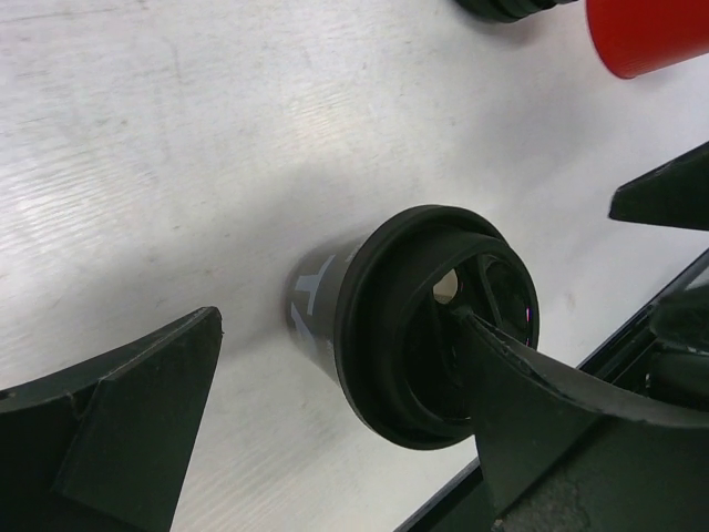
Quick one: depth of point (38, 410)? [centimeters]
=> ~6.6 cm.
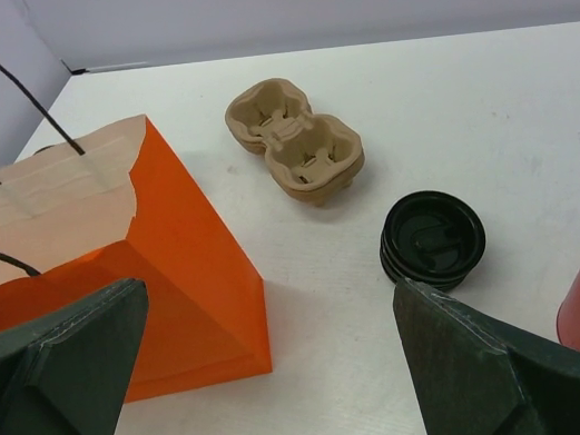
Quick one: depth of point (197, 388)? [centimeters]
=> ~46.7 cm.
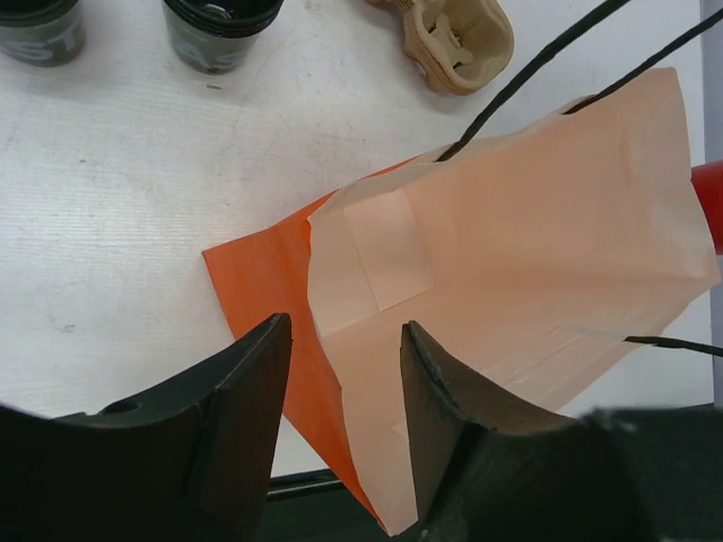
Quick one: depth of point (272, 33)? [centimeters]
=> ~40.8 cm.
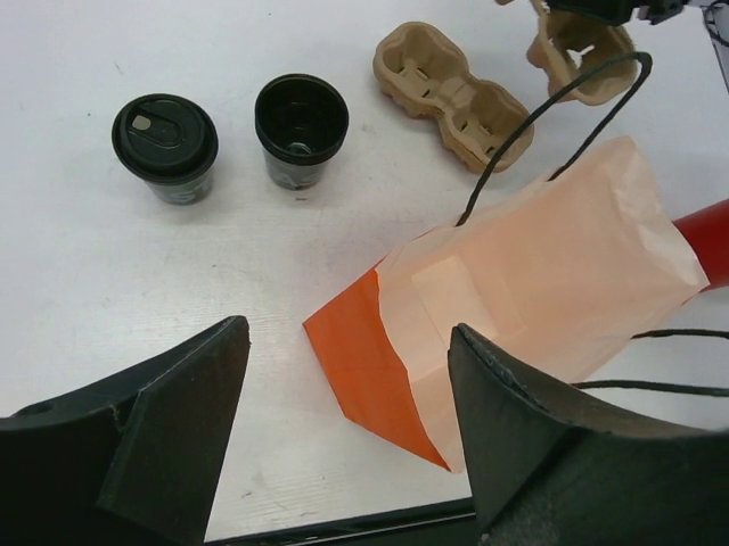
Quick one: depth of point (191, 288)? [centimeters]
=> ~47.0 cm.
